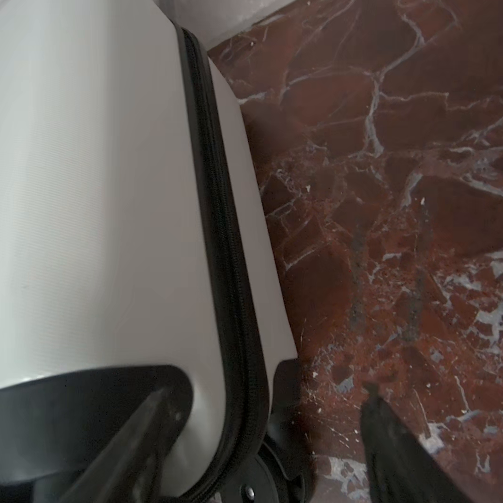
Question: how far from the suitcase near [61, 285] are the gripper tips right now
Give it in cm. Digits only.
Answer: 10.1

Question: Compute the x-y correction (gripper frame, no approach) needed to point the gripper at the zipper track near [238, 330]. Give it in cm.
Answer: left: 1.1, down: 5.0

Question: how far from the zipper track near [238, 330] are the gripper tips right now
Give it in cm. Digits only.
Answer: 9.6

